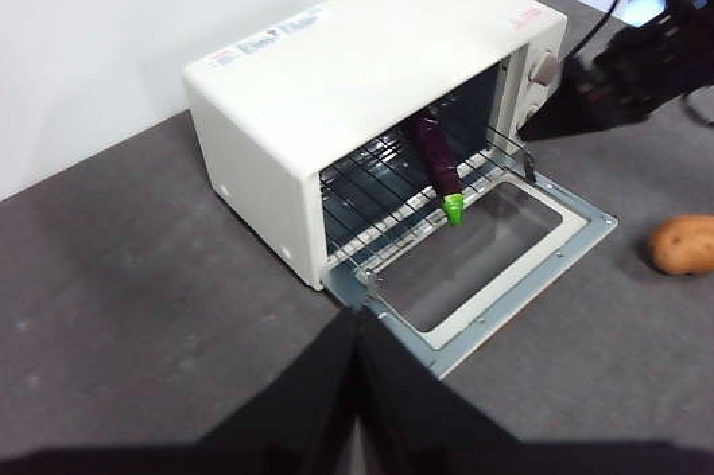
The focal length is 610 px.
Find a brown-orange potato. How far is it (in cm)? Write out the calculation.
Location: (695, 245)
Edges: (695, 214), (695, 273)
Size in pixels = 273 − 214 = 59 px
Actual size ≈ 6.3 cm
Depth = focal length × actual size / size in pixels = 610 × 6.3 / 59 = 65.1 cm
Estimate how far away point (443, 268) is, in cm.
68.8
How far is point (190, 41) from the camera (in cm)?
83.9
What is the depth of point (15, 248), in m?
0.730
